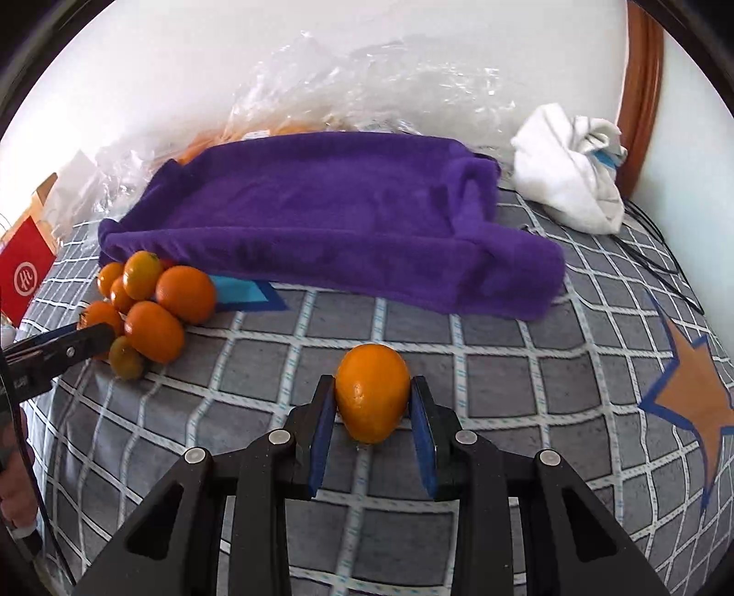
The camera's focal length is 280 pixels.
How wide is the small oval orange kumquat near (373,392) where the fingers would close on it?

To fit around the small oval orange kumquat near (373,392), the fingers should spread 2.8 cm.

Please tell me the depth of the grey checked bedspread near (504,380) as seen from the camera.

The distance from the camera to the grey checked bedspread near (504,380) is 12.8 cm.

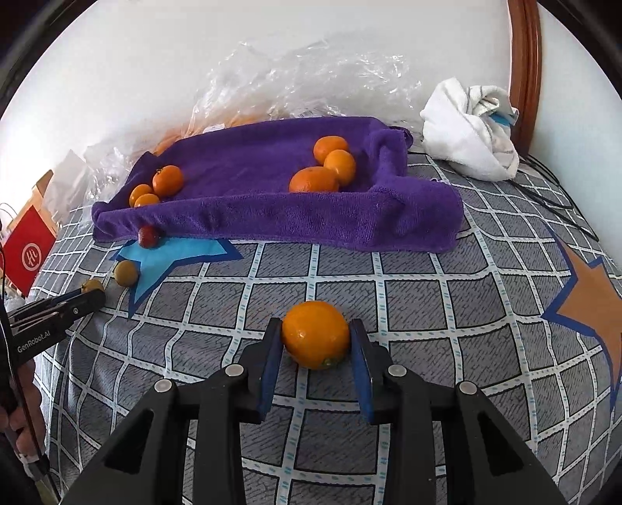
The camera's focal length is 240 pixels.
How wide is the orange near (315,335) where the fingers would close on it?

To fit around the orange near (315,335), the fingers should spread 3.1 cm.

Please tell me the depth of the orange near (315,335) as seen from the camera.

The distance from the camera to the orange near (315,335) is 10.2 cm.

